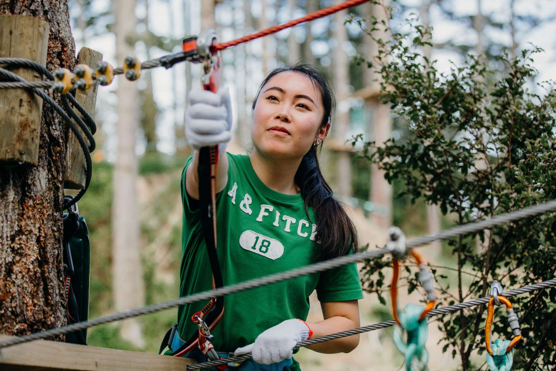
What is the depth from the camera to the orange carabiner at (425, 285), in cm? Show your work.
Edge pixels: (411, 248), (419, 319)
True size parallel to the image plane: about 12.5 cm
Size in the image = sqrt((419 - 411)^2 + (319 - 248)^2) = 71 px
Focal length: about 1420 px
Depth = focal length * true size / size in the image = 1420 * 12.5 / 71 = 250.0 cm
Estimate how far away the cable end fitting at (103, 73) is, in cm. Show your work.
Edge pixels: (104, 61), (104, 86)
True size parallel to the image plane: about 4.6 cm
Size in the image = 86 - 61 = 25 px
Depth = focal length * true size / size in the image = 1420 * 4.6 / 25 = 261.3 cm
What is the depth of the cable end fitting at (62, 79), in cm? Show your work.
Edge pixels: (63, 68), (63, 94)
True size parallel to the image plane: about 4.8 cm
Size in the image = 94 - 68 = 26 px
Depth = focal length * true size / size in the image = 1420 * 4.8 / 26 = 262.2 cm
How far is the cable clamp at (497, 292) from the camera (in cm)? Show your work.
Edge pixels: (497, 280), (495, 304)
True size parallel to the image plane: about 4.5 cm
Size in the image = sqrt((497 - 495)^2 + (304 - 280)^2) = 24 px
Depth = focal length * true size / size in the image = 1420 * 4.5 / 24 = 266.2 cm
